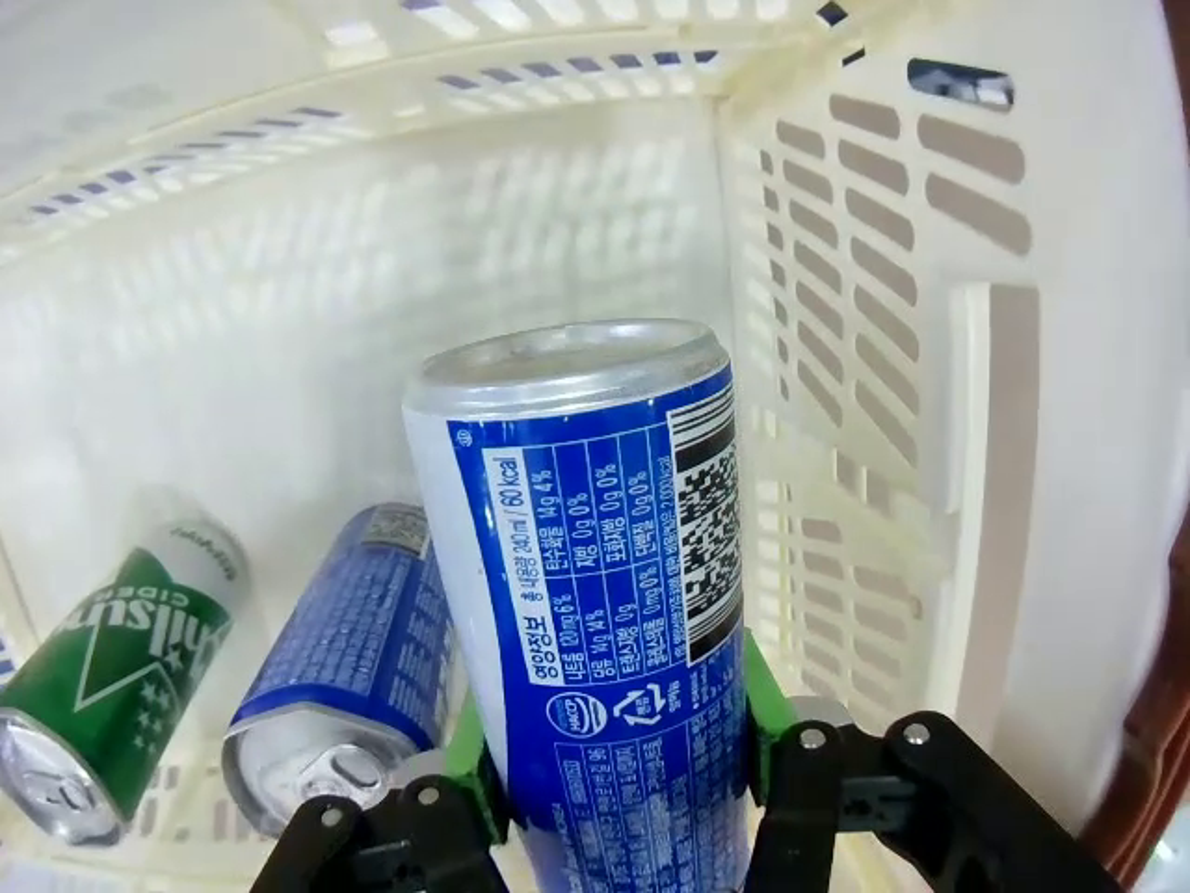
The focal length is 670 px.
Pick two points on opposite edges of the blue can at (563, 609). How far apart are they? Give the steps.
Real size ≈ 4.5 cm
Opposite edges: (452, 614), (742, 603)
Size in the image = √((742 - 452)² + (614 - 603)²) = 290 px
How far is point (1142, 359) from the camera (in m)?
0.066
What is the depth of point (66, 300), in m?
0.200
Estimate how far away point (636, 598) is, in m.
0.090
